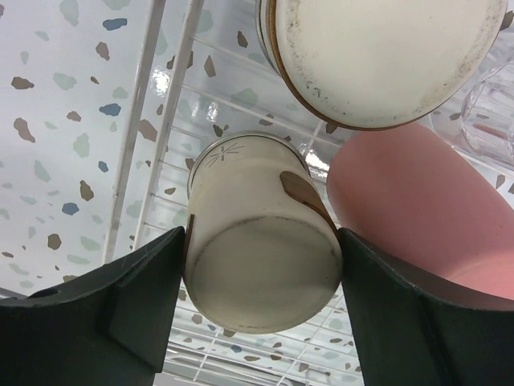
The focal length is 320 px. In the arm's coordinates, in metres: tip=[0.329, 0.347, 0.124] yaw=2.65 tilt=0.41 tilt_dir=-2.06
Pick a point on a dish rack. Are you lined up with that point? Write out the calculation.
Dish rack: at (210, 88)
Going straight down, the gripper lands at: (260, 235)
Error right in the picture ~ -0.037 m
Error up in the picture ~ 0.052 m
Picture right, in the arm's axes = (cos(yaw), sin(yaw)) = (cos(2.65), sin(2.65)) = (-0.882, 0.472)
Picture up, in the arm's axes = (-sin(yaw), cos(yaw)) = (-0.472, -0.882)
Move = error right * picture right + error up * picture up = -0.037 * (-0.882, 0.472) + 0.052 * (-0.472, -0.882) = (0.008, -0.063) m
New position = tip + move = (0.329, 0.347) + (0.008, -0.063) = (0.337, 0.284) m
Distance to move = sqrt(0.008**2 + (-0.063)**2) = 0.064 m
Lined up (within 0.02 m)? 0.064 >= 0.02, so no
